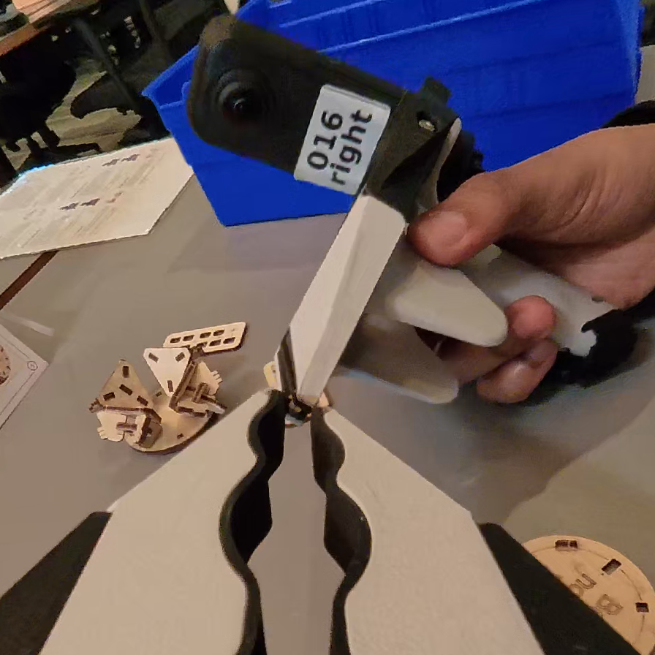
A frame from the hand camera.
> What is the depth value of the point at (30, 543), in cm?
Its depth is about 27 cm.
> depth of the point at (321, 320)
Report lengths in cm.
Approximately 16 cm.
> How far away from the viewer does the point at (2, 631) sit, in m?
Maybe 0.07 m.
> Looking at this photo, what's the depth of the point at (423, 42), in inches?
Estimated at 14 in.
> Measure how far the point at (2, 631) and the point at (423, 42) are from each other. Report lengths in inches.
My estimate is 14 in.
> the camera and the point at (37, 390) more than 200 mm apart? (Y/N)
Y.
